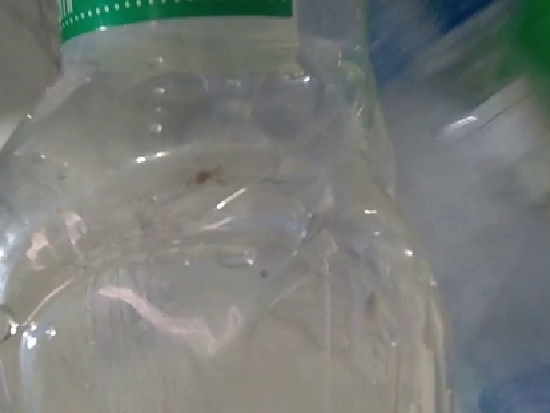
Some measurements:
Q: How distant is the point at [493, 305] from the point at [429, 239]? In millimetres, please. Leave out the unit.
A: 36
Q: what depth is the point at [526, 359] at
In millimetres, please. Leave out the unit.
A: 204
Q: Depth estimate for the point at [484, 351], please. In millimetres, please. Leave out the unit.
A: 204
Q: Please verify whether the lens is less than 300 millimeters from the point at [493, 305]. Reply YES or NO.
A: YES
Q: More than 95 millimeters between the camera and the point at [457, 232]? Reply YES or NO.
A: YES
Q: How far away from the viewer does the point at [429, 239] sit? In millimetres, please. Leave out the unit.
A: 209
